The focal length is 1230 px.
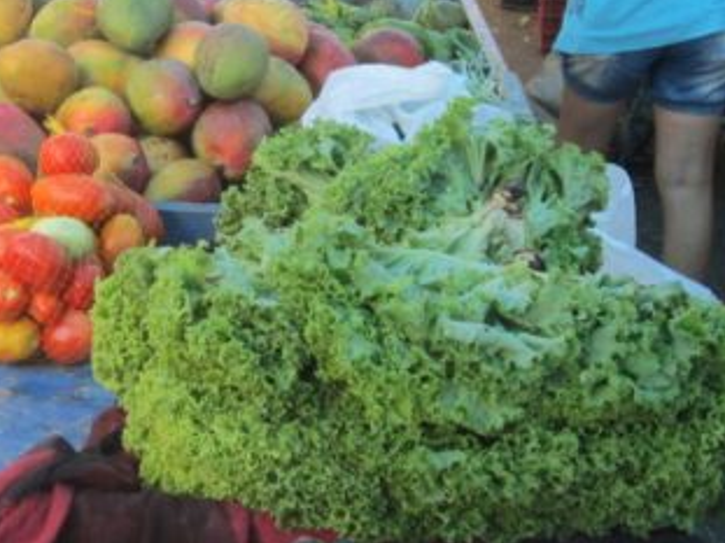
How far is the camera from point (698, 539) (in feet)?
5.61

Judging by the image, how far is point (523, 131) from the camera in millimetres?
2098

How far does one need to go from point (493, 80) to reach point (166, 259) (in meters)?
2.00

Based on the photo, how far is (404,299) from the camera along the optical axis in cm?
157

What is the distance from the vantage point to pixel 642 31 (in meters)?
4.30

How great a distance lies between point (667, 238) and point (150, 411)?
135 inches

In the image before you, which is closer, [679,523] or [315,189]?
[679,523]

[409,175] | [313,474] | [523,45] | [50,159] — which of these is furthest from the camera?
[523,45]

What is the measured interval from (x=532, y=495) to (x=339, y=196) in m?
0.58

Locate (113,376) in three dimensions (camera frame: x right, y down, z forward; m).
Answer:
(-0.36, 0.15, 1.74)

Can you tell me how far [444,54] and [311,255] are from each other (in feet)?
7.35

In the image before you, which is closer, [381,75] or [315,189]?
[315,189]

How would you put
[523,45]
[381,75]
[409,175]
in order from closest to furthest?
[409,175]
[381,75]
[523,45]

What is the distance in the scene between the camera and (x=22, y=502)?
5.09 feet

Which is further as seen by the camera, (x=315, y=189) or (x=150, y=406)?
(x=315, y=189)

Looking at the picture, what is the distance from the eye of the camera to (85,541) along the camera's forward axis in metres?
1.55

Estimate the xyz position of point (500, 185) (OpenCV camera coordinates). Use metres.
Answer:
(0.22, -0.14, 2.06)

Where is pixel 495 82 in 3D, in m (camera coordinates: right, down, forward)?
(0.37, -0.54, 3.54)

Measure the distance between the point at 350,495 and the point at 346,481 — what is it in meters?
0.02

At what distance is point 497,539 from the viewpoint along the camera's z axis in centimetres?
157

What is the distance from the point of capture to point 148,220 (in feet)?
8.11

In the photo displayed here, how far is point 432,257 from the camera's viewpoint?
5.67 feet

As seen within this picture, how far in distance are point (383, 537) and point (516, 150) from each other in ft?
2.51
